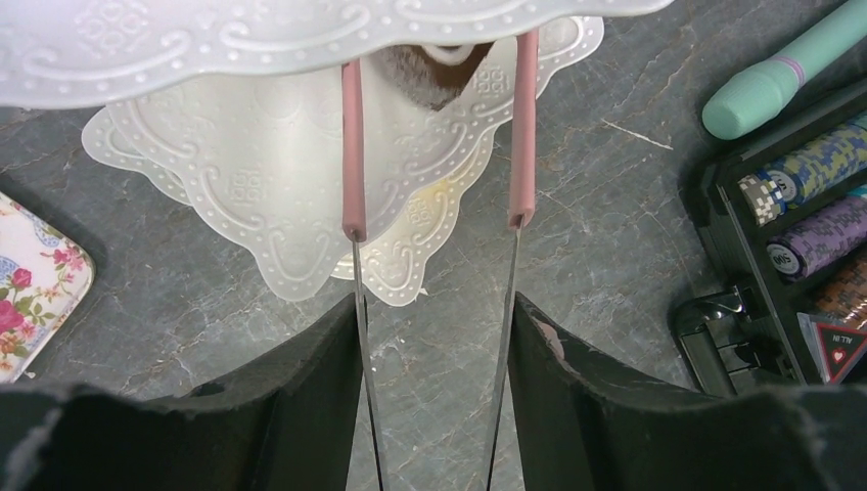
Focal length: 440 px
### If the robot grabbed at the view's centre and missed the floral tray at (46, 266), on which side of the floral tray at (46, 266) did that attempt land, left or right?
right

### If this image were split down the middle into two tiles, which tile would hold the part of the floral tray at (46, 266), right or left?
left

